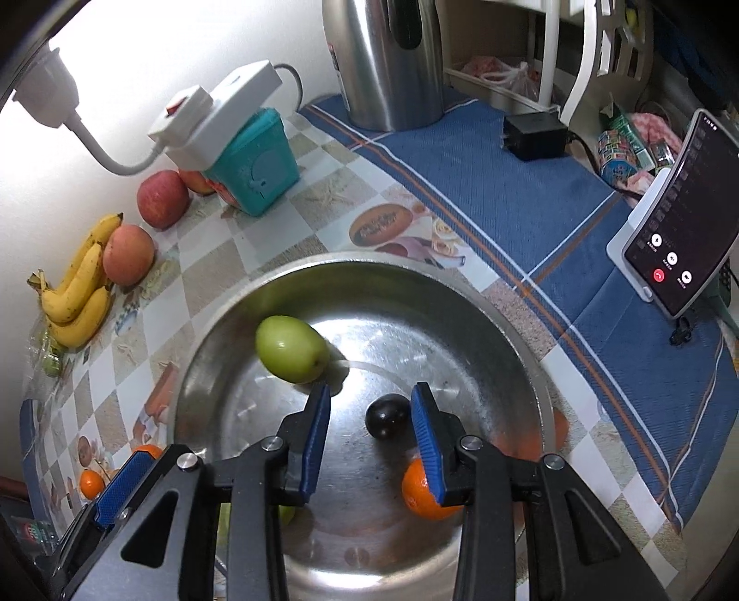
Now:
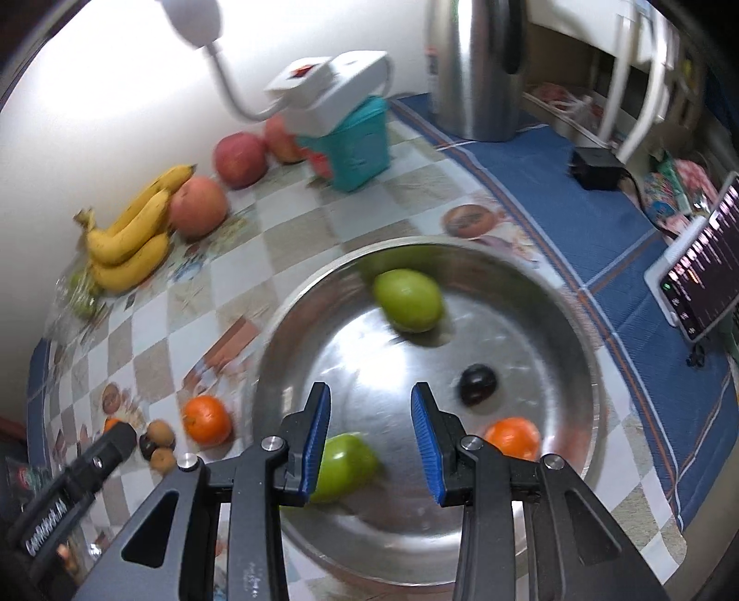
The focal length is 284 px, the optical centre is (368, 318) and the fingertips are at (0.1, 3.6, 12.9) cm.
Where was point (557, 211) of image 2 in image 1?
[489, 192]
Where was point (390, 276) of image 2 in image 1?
[268, 325]
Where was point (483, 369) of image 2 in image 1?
[391, 402]
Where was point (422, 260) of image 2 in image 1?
[317, 284]
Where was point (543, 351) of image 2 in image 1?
[472, 366]
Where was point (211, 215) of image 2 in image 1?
[136, 263]
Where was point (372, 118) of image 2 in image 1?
[262, 134]
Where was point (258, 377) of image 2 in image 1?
[174, 427]
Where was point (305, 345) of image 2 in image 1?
[216, 389]
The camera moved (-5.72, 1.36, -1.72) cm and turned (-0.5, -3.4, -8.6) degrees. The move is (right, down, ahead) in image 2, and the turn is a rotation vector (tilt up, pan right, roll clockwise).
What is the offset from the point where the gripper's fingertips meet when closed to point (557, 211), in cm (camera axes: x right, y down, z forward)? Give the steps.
Same point in image 1: (489, 192)
Lens distortion: too large to triangulate
Estimated depth: about 22.5 cm
Right of the camera: about 19.2 cm
Down from the camera: about -10.8 cm
From the fingertips = (right, down, depth) - fingertips = (19.2, -10.8, 22.5) - (0.1, 3.6, 12.9) = (19.1, -14.4, 9.6) cm
Between the fingers? no
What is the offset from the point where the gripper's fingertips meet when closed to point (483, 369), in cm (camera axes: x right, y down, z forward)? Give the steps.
Same point in image 1: (391, 402)
Lens distortion: too large to triangulate
Estimated depth: about 16.0 cm
Right of the camera: about 7.0 cm
Down from the camera: about 3.1 cm
From the fingertips = (right, down, depth) - fingertips = (7.0, 3.1, 16.0) - (0.1, 3.6, 12.9) = (6.9, -0.5, 3.1) cm
Between the fingers? no
